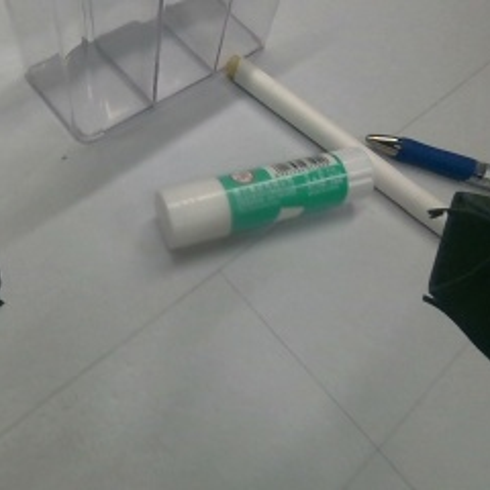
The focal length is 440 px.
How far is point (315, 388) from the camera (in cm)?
17.5
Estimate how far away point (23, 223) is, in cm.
19.2
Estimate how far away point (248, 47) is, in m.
0.248
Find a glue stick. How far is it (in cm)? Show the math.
Pixel: (262, 199)
Endpoints: (258, 168), (273, 221)
Size in pixels = √((273 − 258)² + (221 − 168)²) = 55 px
True size ≈ 2.3 cm
Depth = focal length × true size ÷ size in pixels = 440 × 2.3 ÷ 55 = 18.4 cm
